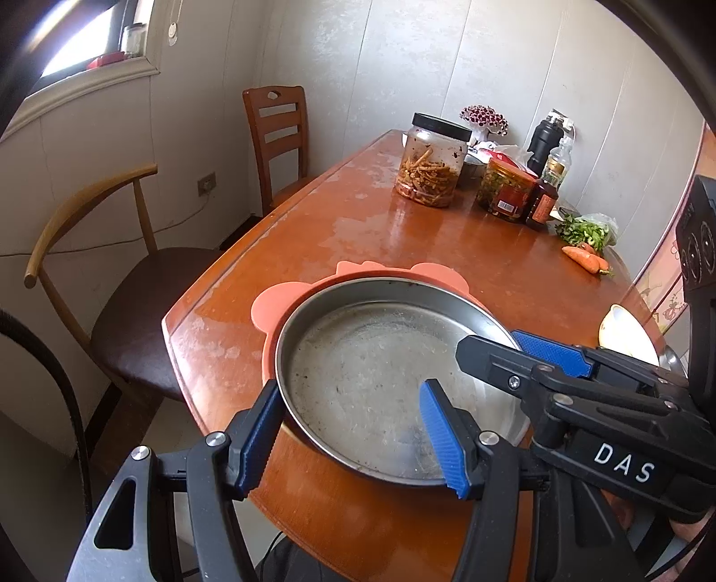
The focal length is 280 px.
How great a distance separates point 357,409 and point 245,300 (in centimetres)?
12.9

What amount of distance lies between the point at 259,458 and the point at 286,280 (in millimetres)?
169

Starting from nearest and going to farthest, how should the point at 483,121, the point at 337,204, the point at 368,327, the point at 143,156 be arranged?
the point at 368,327 → the point at 337,204 → the point at 143,156 → the point at 483,121

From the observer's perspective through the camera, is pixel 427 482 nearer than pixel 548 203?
Yes

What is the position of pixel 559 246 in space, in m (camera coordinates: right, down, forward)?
(0.412, -0.136, 0.431)

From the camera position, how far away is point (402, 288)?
0.586ft

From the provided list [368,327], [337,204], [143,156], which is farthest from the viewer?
[143,156]

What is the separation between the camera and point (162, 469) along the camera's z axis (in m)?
0.06

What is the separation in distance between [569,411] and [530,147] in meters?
0.91

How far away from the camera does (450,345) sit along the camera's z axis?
16.9 centimetres

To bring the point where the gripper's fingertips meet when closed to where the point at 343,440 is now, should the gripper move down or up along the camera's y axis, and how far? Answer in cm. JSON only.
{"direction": "down", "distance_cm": 2.2}

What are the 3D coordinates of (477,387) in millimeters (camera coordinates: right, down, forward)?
(73, 45, 150)

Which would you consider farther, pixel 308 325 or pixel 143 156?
pixel 143 156

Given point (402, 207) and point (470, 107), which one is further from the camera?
point (470, 107)

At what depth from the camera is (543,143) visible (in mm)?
559

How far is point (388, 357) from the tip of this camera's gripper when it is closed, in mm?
33

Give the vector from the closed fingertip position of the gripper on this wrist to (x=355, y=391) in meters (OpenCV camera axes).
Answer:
(0.000, 0.005, 0.006)

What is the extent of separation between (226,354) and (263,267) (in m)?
0.10

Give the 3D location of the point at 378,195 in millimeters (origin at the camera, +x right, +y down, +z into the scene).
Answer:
(35, -177, 387)

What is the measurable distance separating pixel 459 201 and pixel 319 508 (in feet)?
1.62

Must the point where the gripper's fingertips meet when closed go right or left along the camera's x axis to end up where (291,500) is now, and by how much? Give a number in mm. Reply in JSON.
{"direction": "left", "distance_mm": 33}

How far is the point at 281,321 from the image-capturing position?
14.3 cm

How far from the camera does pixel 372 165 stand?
0.49m

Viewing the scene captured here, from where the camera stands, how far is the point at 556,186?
38.6cm

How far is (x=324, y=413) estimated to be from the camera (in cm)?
12.1

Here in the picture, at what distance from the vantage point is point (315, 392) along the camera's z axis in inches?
5.05

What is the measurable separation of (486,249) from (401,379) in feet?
0.88
